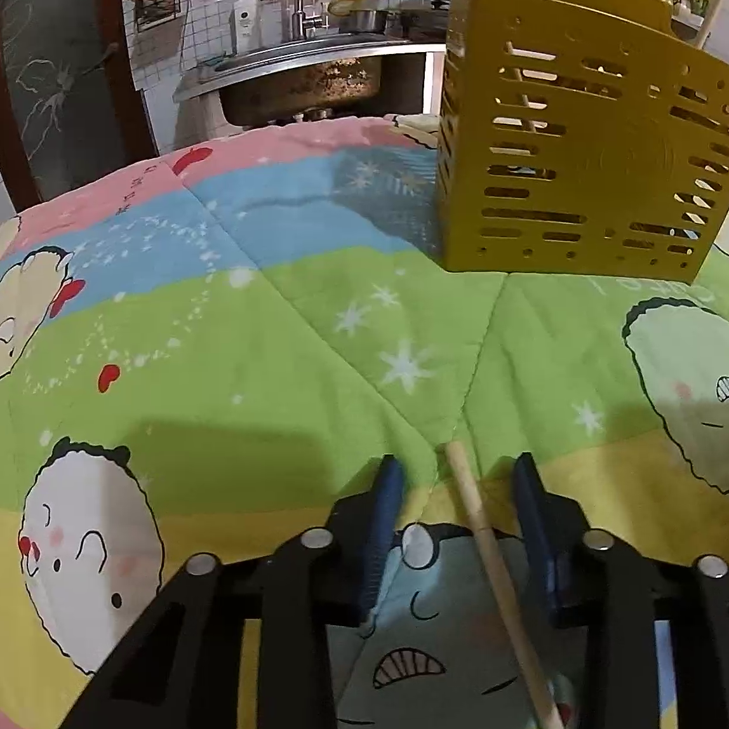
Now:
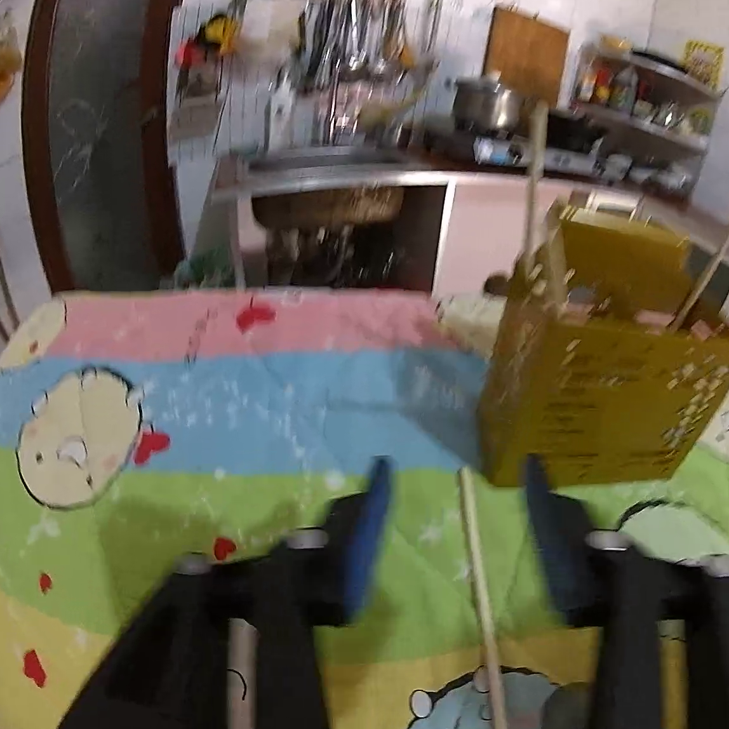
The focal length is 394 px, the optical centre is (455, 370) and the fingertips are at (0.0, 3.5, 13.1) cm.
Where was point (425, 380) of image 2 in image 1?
[369, 172]
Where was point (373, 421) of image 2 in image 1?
[300, 212]
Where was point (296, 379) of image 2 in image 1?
[222, 194]
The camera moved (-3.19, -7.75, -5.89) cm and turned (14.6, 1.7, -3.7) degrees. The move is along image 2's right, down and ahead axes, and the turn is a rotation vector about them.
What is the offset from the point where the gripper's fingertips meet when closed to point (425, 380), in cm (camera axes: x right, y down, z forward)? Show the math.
In image 1: (369, 172)
Lens distortion: too large to triangulate
Depth by eye ≈ 30.6 cm
Right of the camera = (x - centre x) × depth / focal length = (425 - 455) × 30.6 / 394 = -2.3 cm
Down from the camera = (y - centre y) × depth / focal length = (380 - 370) × 30.6 / 394 = 0.8 cm
From the fingertips = (right, down, depth) - fingertips = (-2.3, 0.8, 30.6) - (0.0, 3.5, 13.1) = (-2.3, -2.7, 17.5) cm
Between the fingers? no
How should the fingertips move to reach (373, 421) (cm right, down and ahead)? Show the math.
In image 1: (300, 212)
Lens distortion: too large to triangulate
Depth by eye ≈ 26.7 cm
Right of the camera = (x - centre x) × depth / focal length = (373 - 455) × 26.7 / 394 = -5.6 cm
Down from the camera = (y - centre y) × depth / focal length = (421 - 370) × 26.7 / 394 = 3.5 cm
From the fingertips = (right, down, depth) - fingertips = (-5.6, 3.5, 26.7) - (0.0, 3.5, 13.1) = (-5.6, 0.0, 13.6) cm
Between the fingers? no
